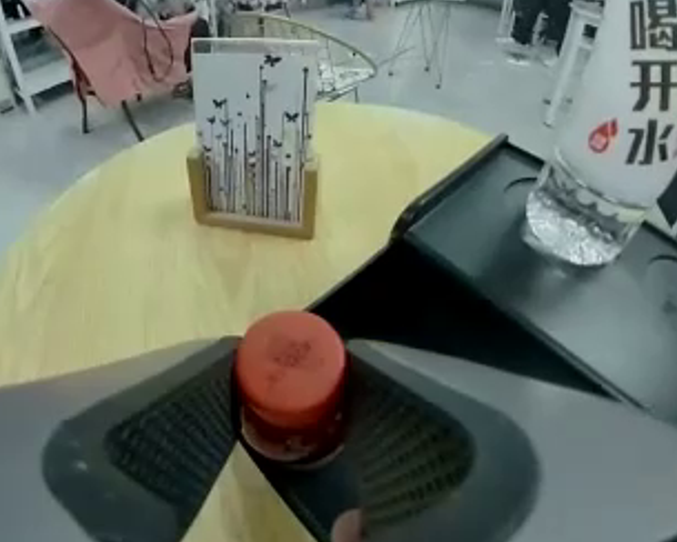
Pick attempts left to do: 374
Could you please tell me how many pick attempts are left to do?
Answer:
374 pick attempts
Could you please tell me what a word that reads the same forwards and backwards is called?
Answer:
A palindrome
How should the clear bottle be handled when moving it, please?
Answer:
Grip it firmly and keep it upright
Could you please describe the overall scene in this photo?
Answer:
A gripper with two dark, textured pads is holding a red-topped object above a round, light wood table. On the table are a wooden stand with a butterfly-patterned card and a black tray carrying a clear bottle with Chinese characters on it. Chairs and other furniture stand on a grey floor in the background.
Out of point (100, 156) and the small wooden card holder near (254, 143), which one is the farther away?
Answer:
point (100, 156)
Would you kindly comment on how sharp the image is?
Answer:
Somewhat soft and slightly blurry
